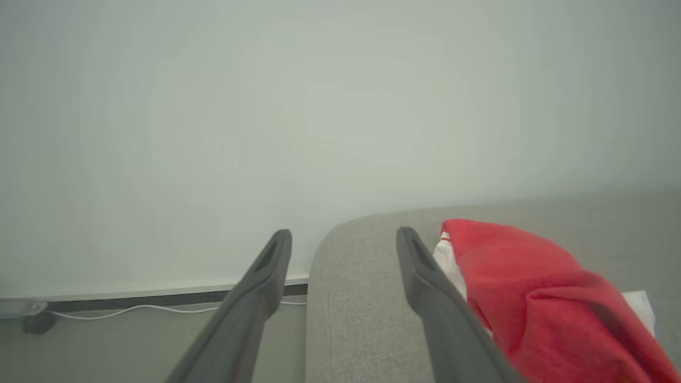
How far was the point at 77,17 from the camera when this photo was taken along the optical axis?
1.220 ft

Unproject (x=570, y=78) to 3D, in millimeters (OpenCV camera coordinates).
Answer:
(436, -254, 474)

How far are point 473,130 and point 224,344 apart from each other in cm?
58.1

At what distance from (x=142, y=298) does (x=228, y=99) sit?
24.24 inches

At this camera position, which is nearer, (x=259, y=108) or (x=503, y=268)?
(x=503, y=268)

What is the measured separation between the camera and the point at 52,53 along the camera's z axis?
0.394 metres

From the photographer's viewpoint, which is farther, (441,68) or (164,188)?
(164,188)

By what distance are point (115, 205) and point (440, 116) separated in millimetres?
701

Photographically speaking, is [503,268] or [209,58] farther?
[209,58]

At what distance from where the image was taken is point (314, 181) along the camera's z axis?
56.4cm

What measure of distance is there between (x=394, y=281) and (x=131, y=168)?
54.9 cm

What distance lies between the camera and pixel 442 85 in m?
0.471

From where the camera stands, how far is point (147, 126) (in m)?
0.473

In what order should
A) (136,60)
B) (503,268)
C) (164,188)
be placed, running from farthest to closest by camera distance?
(164,188)
(136,60)
(503,268)

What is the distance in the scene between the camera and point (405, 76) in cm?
45.7

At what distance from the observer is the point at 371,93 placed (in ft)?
1.545

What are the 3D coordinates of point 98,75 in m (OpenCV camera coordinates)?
(-0.402, -0.230, 0.419)

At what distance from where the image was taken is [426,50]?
436 mm

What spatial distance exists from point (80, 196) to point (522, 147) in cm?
94.6

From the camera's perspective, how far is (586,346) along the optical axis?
124 millimetres

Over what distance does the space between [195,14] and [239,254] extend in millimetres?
491

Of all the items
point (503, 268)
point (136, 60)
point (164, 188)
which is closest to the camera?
point (503, 268)

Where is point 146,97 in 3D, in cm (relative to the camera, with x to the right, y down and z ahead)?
(-33.4, -20.1, 44.5)
